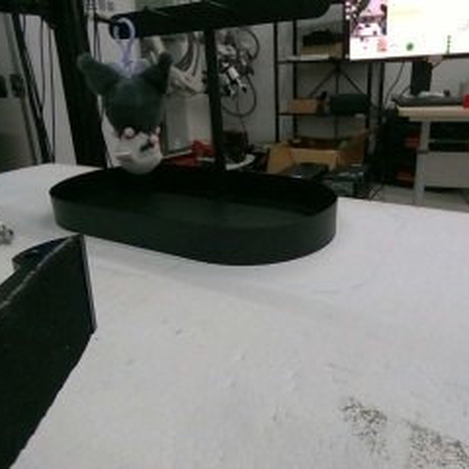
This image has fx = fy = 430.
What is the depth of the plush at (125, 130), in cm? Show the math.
Physical size ≈ 10.6 cm
Edge pixels: (125, 67), (125, 169)
Apparent size = 169 - 67 = 102 px
Depth = focal length * physical size / apparent size = 430 * 10.6 / 102 = 44.7 cm
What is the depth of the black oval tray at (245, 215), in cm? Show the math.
Physical size ≈ 25.2 cm
Edge pixels: (52, 200), (334, 227)
Apparent size = sqrt((334 - 52)^2 + (227 - 200)^2) = 283 px
Depth = focal length * physical size / apparent size = 430 * 25.2 / 283 = 38.3 cm
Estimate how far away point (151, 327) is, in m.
0.239
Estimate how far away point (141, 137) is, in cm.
45.2
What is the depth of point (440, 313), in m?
0.239
